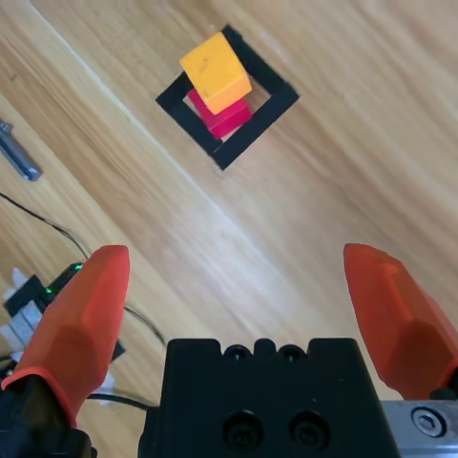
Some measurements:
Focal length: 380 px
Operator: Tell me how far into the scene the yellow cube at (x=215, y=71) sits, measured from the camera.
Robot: 28.8 centimetres
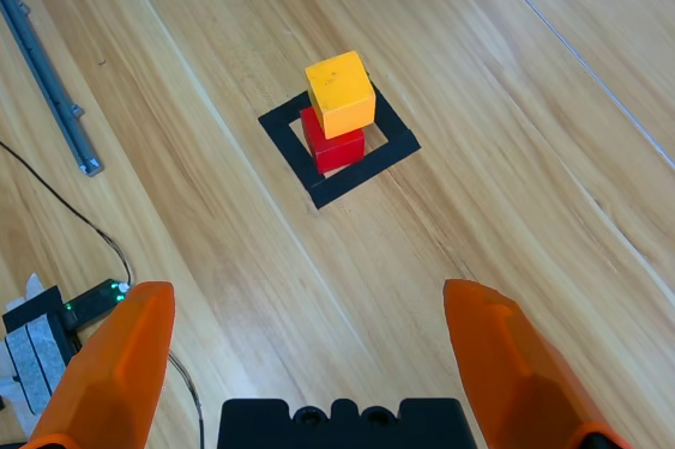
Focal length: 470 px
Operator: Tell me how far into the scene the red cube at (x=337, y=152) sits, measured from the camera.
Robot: 37.3 centimetres
